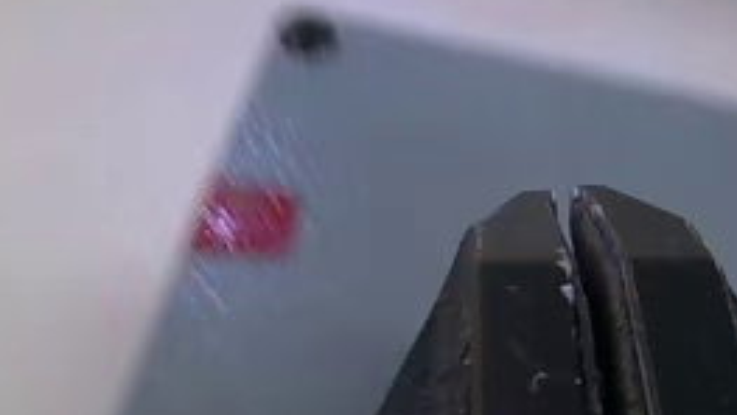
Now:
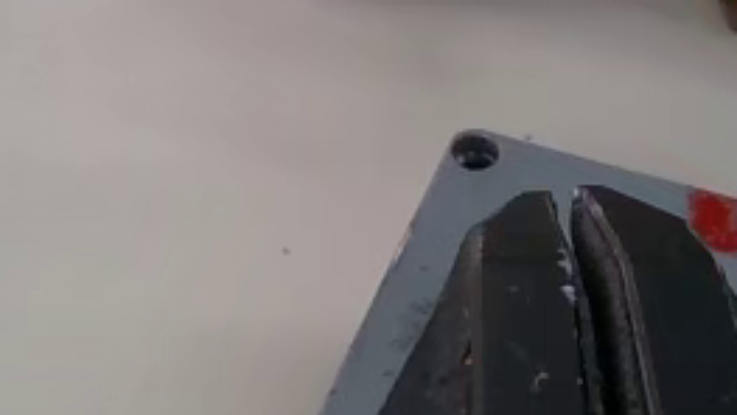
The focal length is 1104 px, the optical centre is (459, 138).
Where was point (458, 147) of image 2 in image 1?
[286, 30]
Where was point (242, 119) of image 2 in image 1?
[13, 24]
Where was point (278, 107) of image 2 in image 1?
[59, 11]
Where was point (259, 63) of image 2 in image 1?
out of view
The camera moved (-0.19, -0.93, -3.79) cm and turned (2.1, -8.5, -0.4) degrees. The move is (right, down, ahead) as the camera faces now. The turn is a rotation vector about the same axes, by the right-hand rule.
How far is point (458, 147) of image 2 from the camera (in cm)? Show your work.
In image 1: (286, 30)
Lens distortion: small
With the camera's turn undone = (286, 30) rotated by (-2.1, 8.5, 0.4) degrees = (452, 71)
Shift in y = 71 − 147 = -76 px
Pixels from centre = 71 − 138 = -67 px
Depth = (focal length × move down − pixels from centre × move ahead) / shift = (1104 × (-0.93) − (-67) × (-3.79)) / (-76) = (-1026.72 − 253.93) / (-76) = -1280.65 / (-76) = 16.9 cm
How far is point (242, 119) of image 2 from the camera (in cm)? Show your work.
In image 1: (13, 24)
Lens distortion: small
With the camera's turn undone = (13, 24) rotated by (-2.1, 8.5, 0.4) degrees = (196, 67)
Shift in y = 67 − 119 = -52 px
Pixels from centre = 67 − 138 = -71 px
Depth = (focal length × move down − pixels from centre × move ahead) / shift = (1104 × (-0.93) − (-71) × (-3.79)) / (-52) = (-1026.72 − 269.09) / (-52) = -1295.81 / (-52) = 24.9 cm
